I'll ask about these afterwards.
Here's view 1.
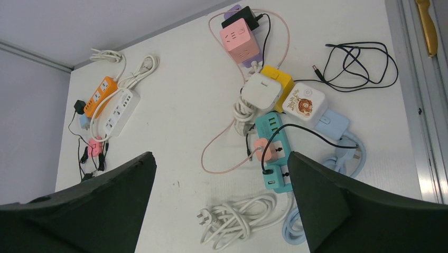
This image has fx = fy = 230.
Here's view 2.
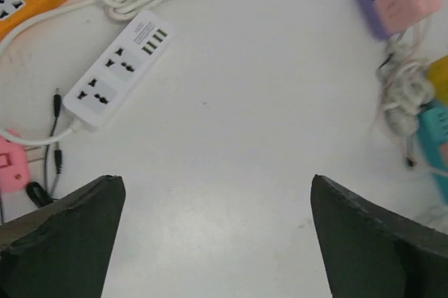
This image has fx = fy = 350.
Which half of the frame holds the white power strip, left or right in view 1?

Left

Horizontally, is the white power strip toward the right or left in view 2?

Left

